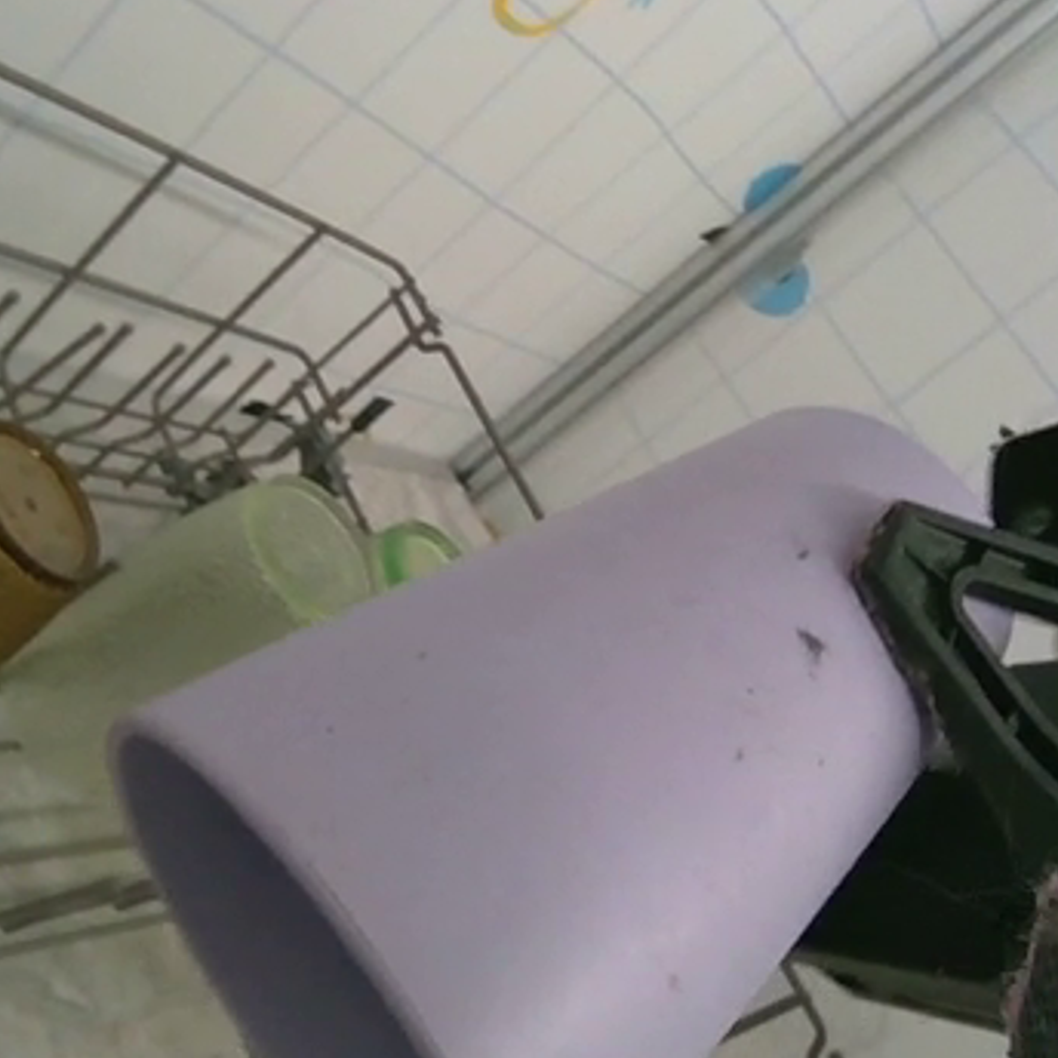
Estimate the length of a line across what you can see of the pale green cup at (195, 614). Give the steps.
Real size ≈ 12.9 cm
Edge pixels: (22, 746), (335, 508)
Size in pixels = √((335 - 22)² + (746 - 508)²) = 393 px
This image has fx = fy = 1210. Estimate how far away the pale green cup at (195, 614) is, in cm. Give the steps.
Depth = focal length · real size / size in pixels = 1210 · 12.9 / 393 = 39.7 cm
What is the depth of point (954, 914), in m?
0.211
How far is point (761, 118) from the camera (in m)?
0.774
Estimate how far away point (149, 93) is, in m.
0.533
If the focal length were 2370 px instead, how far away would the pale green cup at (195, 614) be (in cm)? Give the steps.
Depth = focal length · real size / size in pixels = 2370 · 12.9 / 393 = 77.8 cm
